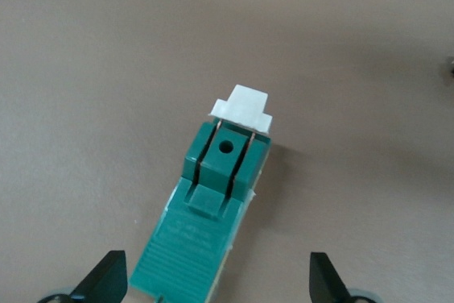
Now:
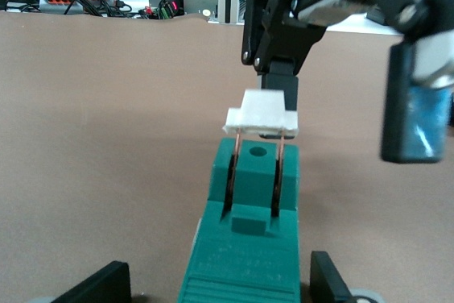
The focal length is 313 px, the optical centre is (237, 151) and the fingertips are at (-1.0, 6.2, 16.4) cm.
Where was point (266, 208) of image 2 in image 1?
[221, 194]
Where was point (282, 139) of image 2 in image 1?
[253, 135]
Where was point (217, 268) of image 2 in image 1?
[171, 238]
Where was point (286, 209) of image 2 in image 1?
[235, 198]
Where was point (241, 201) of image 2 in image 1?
[204, 184]
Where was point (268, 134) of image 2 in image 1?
[243, 128]
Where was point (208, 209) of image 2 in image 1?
[179, 184]
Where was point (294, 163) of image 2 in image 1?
[250, 166]
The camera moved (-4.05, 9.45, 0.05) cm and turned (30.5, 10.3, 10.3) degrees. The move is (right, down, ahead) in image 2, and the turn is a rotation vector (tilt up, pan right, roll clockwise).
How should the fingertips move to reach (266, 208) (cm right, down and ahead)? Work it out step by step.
Match in image 1: (221, 194)
Lens distortion: small
Without the rotation = (221, 194) rotated by (-30.5, -10.3, -10.3) degrees = (179, 412)
Disparity in y = 412 - 208 = 204 px
Pixels from centre = 412 - 151 = 261 px
Depth = (focal length × move down - pixels from centre × move ahead) / disparity = (313 × 9.45 - 261 × 0.05) / 204 = (2957.85 - 13.05) / 204 = 2944.8 / 204 = 14.4 cm
Right of the camera = (x - centre x) × depth / focal length = (266 - 237) × 14.4 / 313 = 1.3 cm
Down from the camera = (y - centre y) × depth / focal length = (208 - 151) × 14.4 / 313 = 2.6 cm
Offset = (right, down, depth) - fingertips = (1.3, 2.6, 14.4) - (-1.0, 6.2, 16.4) = (2.3, -3.6, -2.0) cm
If I closed now, would that point be between the fingertips? no
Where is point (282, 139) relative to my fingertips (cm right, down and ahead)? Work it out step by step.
Match in image 1: (253, 135)
Lens distortion: small
Without the rotation = (253, 135) rotated by (-30.5, -10.3, -10.3) degrees = (207, 317)
Disparity in y = 317 - 139 = 178 px
Pixels from centre = 317 - 151 = 166 px
Depth = (focal length × move down - pixels from centre × move ahead) / disparity = (313 × 9.45 - 166 × 0.05) / 178 = (2957.85 - 8.3) / 178 = 2949.55 / 178 = 16.6 cm
Right of the camera = (x - centre x) × depth / focal length = (282 - 237) × 16.6 / 313 = 2.4 cm
Down from the camera = (y - centre y) × depth / focal length = (139 - 151) × 16.6 / 313 = -0.6 cm
Offset = (right, down, depth) - fingertips = (2.4, -0.6, 16.6) - (-1.0, 6.2, 16.4) = (3.4, -6.8, 0.2) cm
If I closed now, would that point be between the fingertips? no
